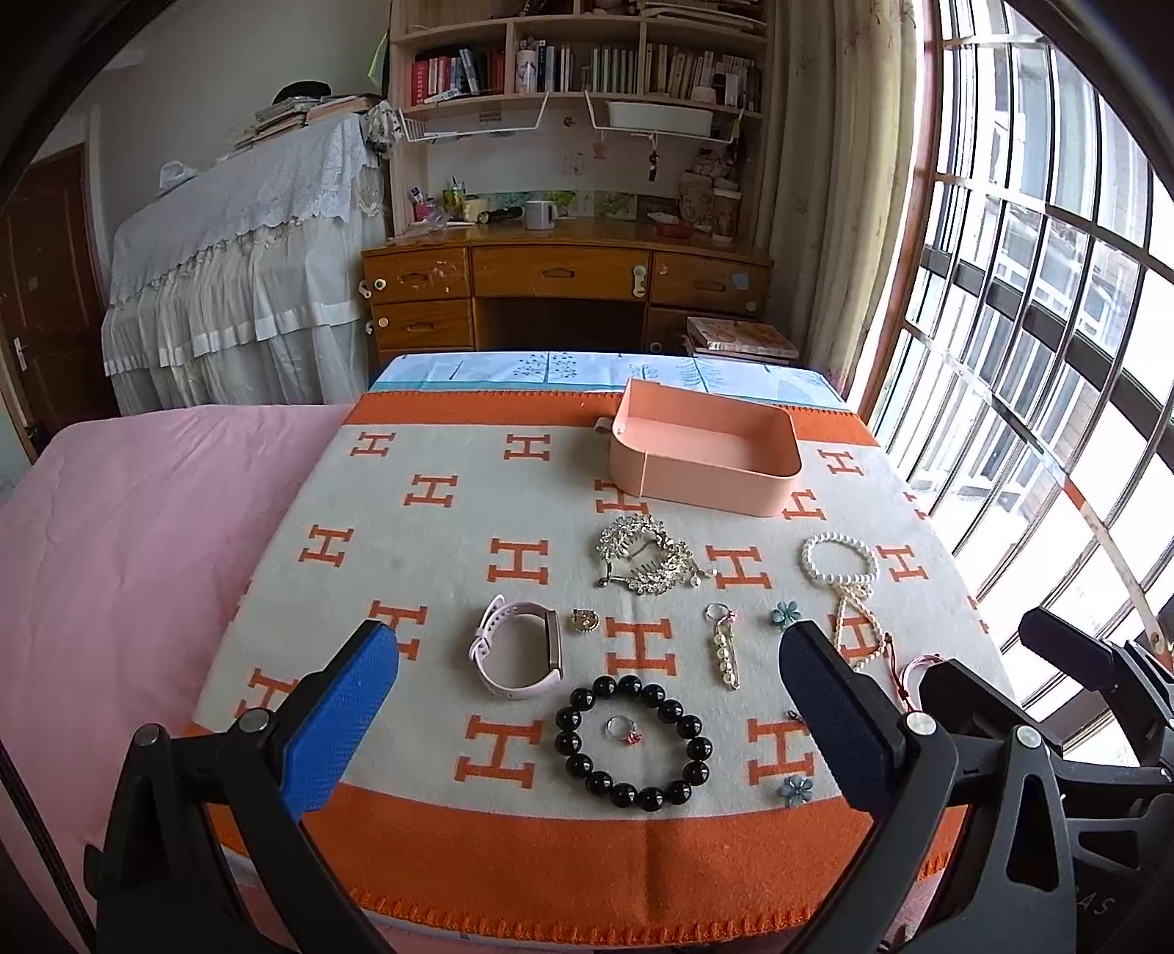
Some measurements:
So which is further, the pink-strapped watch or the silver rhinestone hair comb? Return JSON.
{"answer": "silver rhinestone hair comb"}
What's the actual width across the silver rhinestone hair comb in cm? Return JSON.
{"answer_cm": 7.6}
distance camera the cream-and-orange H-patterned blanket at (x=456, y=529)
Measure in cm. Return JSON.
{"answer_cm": 36.5}
